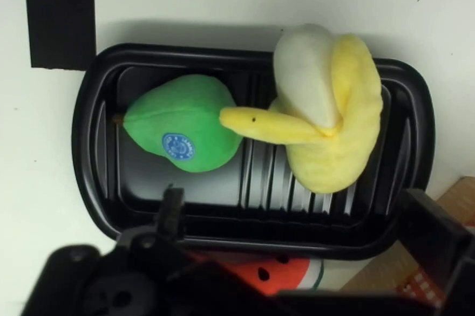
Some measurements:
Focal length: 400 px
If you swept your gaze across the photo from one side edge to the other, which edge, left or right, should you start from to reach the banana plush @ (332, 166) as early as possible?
right
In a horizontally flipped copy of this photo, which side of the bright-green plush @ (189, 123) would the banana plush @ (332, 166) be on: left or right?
left
